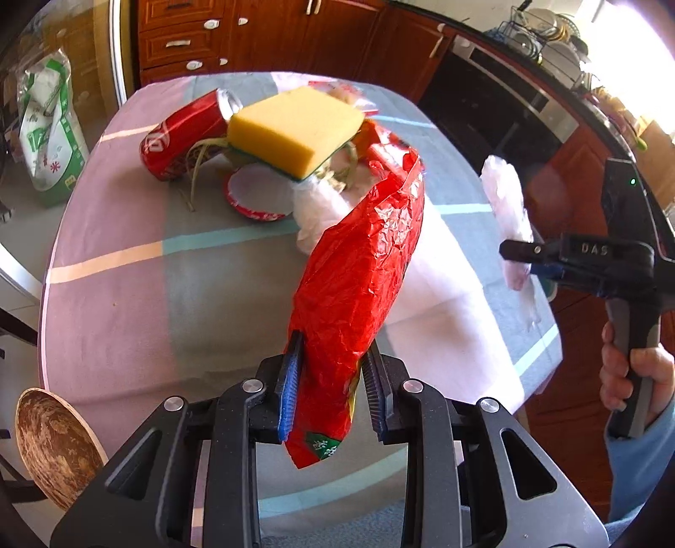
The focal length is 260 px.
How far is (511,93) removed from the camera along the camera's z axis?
1.662 ft

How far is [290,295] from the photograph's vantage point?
0.629ft

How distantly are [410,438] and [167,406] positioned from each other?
0.075m

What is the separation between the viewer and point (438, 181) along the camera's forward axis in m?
0.324

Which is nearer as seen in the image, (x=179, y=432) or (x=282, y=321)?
(x=179, y=432)

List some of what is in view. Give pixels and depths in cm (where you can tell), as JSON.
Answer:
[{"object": "round table", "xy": [127, 294], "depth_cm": 15.5}, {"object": "crumpled red snack wrapper", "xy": [363, 261], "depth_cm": 9.8}, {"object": "bag", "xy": [506, 202], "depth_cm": 16.9}, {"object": "wooden stool", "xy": [55, 447]}]

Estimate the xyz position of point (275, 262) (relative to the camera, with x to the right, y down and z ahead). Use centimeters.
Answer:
(-4.3, -0.9, 20.1)

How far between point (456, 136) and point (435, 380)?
93.0 cm

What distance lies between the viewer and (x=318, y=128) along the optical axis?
0.167 meters

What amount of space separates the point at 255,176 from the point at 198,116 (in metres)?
0.077

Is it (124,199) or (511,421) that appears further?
(124,199)

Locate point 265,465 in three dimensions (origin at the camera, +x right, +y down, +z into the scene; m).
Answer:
(-0.041, 0.123, 0.130)

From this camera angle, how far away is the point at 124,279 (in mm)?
159

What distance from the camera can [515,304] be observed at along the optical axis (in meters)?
0.255

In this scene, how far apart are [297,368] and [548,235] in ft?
2.588

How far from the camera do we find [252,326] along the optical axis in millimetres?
173

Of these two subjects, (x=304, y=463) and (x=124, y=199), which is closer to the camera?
(x=304, y=463)

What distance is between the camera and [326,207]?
188 mm
